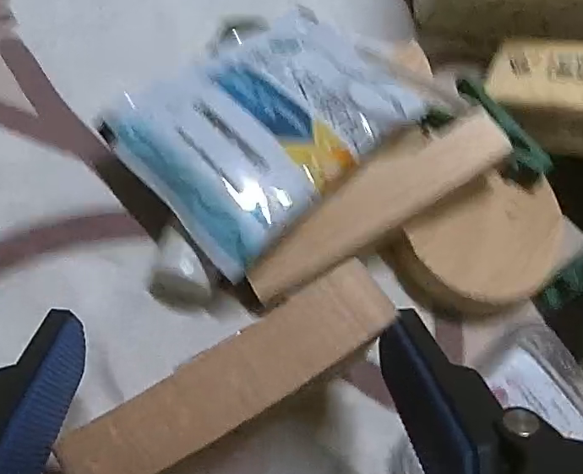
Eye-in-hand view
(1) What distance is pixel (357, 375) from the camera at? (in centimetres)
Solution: 15.9 cm
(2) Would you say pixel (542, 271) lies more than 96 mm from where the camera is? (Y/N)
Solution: Y
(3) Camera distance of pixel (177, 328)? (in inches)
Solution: 6.2 in
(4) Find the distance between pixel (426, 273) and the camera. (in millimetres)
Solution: 167 mm
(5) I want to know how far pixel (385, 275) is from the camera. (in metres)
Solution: 0.176 m
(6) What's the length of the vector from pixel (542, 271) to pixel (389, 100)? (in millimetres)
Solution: 82 mm
